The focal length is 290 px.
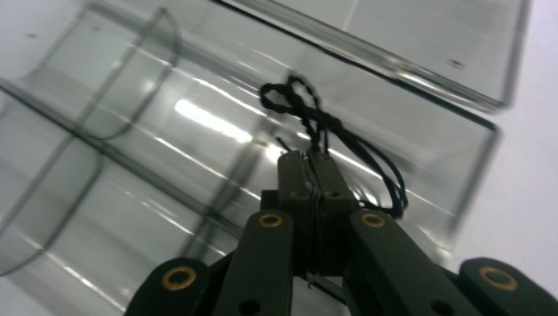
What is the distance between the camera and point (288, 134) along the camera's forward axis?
0.122 meters

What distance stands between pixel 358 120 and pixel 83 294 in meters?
0.133

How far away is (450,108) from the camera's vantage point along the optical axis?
12.1 centimetres

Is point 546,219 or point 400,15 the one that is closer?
point 546,219

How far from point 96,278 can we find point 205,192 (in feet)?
0.183

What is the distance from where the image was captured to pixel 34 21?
5.66 inches

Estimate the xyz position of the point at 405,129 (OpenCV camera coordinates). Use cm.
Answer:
(5.3, -1.2, 11.9)

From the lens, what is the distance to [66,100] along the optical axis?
0.134 meters

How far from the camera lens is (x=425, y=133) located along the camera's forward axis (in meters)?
0.119

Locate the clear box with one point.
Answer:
(199, 132)

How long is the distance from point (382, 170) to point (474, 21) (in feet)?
0.270

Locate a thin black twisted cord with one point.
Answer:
(309,115)

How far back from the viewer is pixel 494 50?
0.125 metres

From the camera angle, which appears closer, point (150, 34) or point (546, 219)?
point (546, 219)

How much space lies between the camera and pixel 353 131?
119 mm

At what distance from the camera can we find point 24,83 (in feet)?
0.450

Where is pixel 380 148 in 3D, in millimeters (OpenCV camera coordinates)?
(42, -4, 117)

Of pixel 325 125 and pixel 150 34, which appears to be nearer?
pixel 325 125
